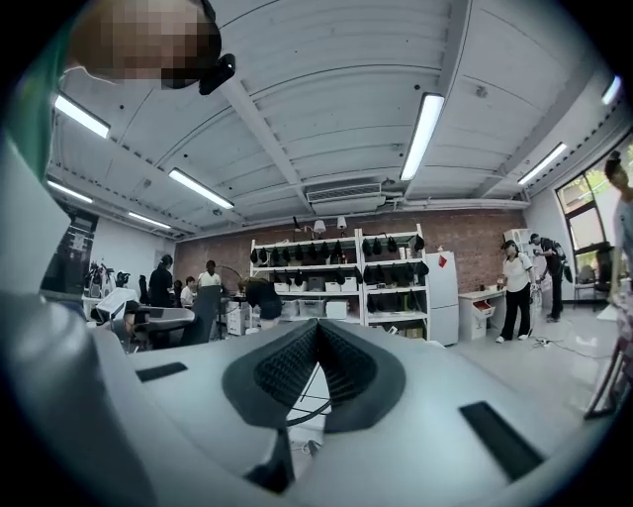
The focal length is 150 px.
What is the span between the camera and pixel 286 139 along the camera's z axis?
172.0 centimetres

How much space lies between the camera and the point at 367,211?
10.130ft

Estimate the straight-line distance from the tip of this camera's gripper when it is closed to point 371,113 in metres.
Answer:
2.100

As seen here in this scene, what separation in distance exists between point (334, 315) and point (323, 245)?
46.71 inches

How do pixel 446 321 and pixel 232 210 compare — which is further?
pixel 232 210

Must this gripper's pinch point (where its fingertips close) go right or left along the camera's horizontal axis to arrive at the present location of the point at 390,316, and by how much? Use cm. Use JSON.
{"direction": "right", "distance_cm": 112.9}

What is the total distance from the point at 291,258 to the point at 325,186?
1.551 meters

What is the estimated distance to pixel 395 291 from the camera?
2135mm

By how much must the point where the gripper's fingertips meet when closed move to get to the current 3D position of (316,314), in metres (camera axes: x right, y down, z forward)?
(-0.044, 1.106, 2.374)

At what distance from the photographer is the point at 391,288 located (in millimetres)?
2295

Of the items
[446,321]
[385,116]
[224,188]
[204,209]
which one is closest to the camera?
[385,116]

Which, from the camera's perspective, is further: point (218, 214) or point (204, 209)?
point (204, 209)

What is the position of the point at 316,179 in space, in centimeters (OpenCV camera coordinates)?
(-5.1, -120.2, 248.4)

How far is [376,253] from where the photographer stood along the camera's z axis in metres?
2.296

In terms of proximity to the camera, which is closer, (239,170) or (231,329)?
(239,170)

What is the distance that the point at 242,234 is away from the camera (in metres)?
4.003

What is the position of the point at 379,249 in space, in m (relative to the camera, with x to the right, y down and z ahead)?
(0.961, 0.014, 2.278)

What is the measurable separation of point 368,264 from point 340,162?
1697 millimetres

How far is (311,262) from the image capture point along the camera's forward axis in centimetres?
285.3

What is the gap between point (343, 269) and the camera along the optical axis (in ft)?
8.307

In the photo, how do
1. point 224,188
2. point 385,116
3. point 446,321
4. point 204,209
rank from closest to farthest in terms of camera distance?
1. point 385,116
2. point 446,321
3. point 224,188
4. point 204,209

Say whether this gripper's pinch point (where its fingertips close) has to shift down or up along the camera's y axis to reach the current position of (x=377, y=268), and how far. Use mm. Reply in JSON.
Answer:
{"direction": "down", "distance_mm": 271}

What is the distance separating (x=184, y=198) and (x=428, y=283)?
5.231 metres

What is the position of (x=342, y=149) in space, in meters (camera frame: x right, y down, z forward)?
(0.343, -1.431, 1.910)

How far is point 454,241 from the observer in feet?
8.536

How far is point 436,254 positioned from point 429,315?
3.237 feet

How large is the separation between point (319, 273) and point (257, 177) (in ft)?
7.234
